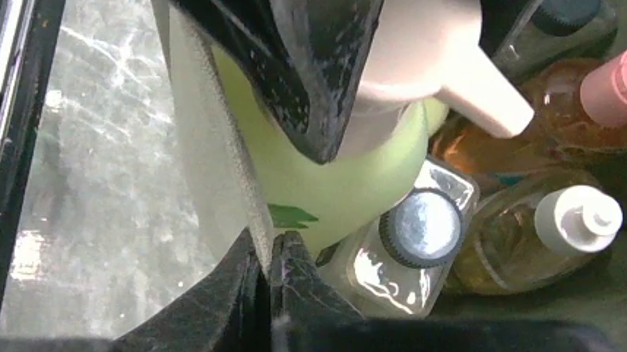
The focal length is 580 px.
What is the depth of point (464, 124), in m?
0.354
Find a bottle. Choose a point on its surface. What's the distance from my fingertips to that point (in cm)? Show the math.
Where the fingertips would meet: at (283, 234), depth ≈ 14.9 cm
Bottle: at (537, 231), depth ≈ 27.1 cm
Forward = object depth − fingertip depth = 27.1 − 14.9 = 12.2 cm
Right of the fingertips ≈ 11.7 cm
Down from the fingertips ≈ 1.2 cm
Straight-line distance = √(forward² + right² + down²) = √(12.2² + 11.7² + 1.2²) = 16.9 cm
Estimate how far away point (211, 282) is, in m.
0.103
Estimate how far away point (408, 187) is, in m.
0.189
